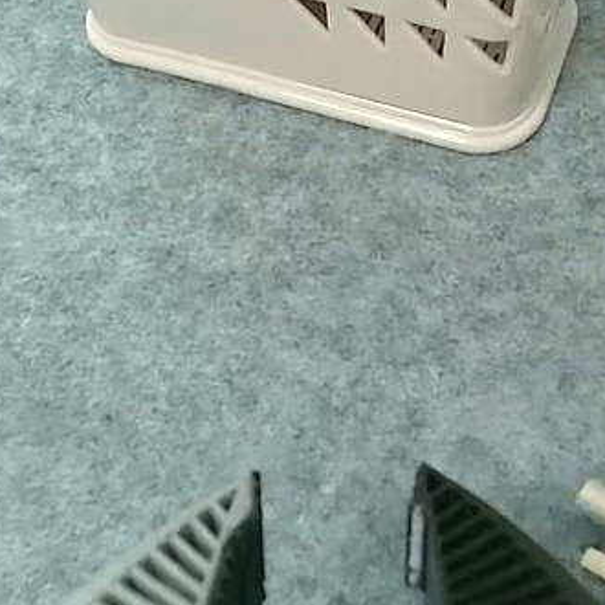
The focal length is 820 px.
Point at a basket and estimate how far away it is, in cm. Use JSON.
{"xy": [422, 26], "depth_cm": 21.2}
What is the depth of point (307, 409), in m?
0.205
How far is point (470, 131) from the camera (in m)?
0.230
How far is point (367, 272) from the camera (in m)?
0.220
